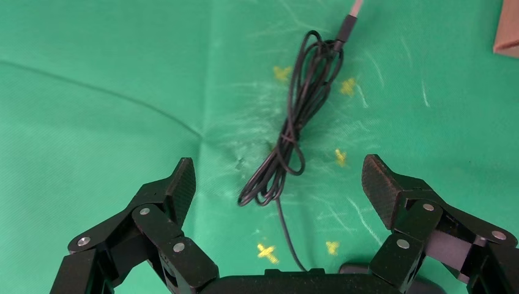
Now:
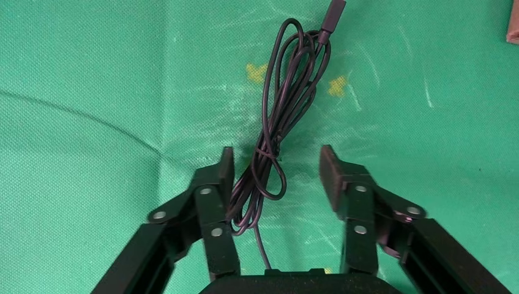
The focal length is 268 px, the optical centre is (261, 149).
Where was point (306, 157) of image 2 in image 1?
[320, 144]
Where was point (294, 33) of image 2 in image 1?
[313, 42]
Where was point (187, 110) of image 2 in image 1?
[224, 102]
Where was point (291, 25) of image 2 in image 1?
[312, 35]
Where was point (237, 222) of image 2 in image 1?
[263, 194]
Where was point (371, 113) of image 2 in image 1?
[376, 110]
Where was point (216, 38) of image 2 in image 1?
[250, 45]
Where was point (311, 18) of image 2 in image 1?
[327, 30]
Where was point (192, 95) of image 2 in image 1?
[229, 90]
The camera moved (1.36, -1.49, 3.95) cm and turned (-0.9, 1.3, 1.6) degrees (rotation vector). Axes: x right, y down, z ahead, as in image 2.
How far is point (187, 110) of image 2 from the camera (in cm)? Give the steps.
Match in image 1: (224, 102)
Lens distortion: small
Without the rotation = (224, 102) rotated by (0.9, -1.3, -1.6) degrees = (216, 99)
Shift in x = 216 − 187 = 29 px
Pixels from centre = 216 − 261 = -45 px
Depth = (focal length × move right − pixels from centre × move ahead) / shift = (268 × 1.36 − (-45) × 3.95) / 29 = (364.48 − (-177.75)) / 29 = 542.23 / 29 = 18.7 cm
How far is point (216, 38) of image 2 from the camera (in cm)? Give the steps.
Match in image 1: (250, 45)
Lens distortion: small
Without the rotation = (250, 45) rotated by (0.9, -1.3, -1.6) degrees = (241, 40)
Shift in x = 241 − 216 = 25 px
Pixels from centre = 241 − 261 = -20 px
Depth = (focal length × move right − pixels from centre × move ahead) / shift = (268 × 1.36 − (-20) × 3.95) / 25 = (364.48 − (-79)) / 25 = 443.48 / 25 = 17.7 cm
